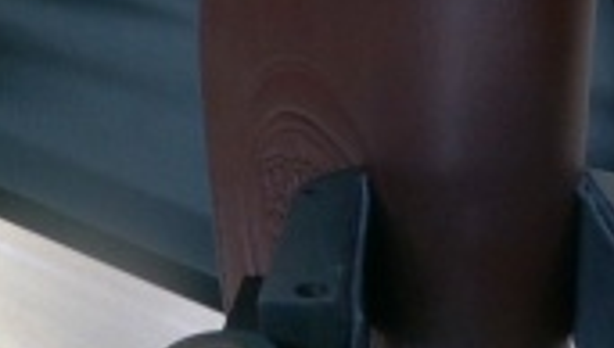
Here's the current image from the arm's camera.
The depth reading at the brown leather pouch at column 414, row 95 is 9.0 centimeters.
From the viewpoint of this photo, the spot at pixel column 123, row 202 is 27.1 centimeters away.
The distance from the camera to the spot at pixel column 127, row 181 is 27.1 centimeters.
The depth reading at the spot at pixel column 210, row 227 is 26.1 centimeters.
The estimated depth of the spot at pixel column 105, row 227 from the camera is 27.3 centimeters.
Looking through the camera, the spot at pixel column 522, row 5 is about 8.4 centimeters away.
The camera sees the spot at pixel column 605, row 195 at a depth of 9.2 centimeters.
